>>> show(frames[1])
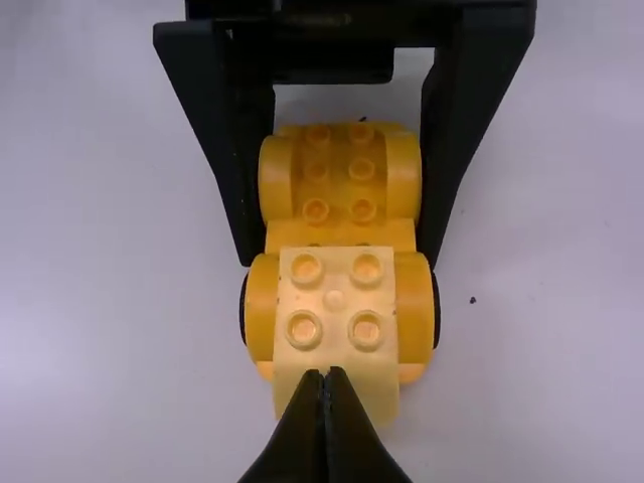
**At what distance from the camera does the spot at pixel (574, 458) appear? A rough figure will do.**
12 cm

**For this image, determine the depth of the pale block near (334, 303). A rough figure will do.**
10 cm

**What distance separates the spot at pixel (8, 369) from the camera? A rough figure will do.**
15 cm

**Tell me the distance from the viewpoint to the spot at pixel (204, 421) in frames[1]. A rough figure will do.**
13 cm

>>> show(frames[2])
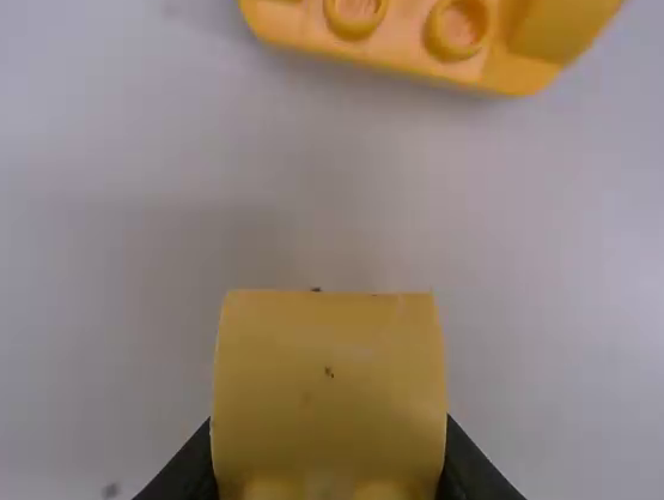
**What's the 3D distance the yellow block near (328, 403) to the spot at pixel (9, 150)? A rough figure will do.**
8 cm

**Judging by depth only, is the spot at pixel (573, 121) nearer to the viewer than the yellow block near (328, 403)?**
no

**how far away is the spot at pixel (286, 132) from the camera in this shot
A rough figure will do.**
9 cm

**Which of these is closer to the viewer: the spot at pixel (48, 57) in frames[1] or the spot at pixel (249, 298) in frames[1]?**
the spot at pixel (249, 298) in frames[1]

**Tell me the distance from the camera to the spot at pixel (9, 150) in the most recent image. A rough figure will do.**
9 cm

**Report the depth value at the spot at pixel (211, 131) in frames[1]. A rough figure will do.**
12 cm

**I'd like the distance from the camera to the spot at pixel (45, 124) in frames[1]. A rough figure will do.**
20 cm

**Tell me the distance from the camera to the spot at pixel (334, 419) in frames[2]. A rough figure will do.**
6 cm

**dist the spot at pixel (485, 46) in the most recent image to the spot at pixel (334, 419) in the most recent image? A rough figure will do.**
6 cm

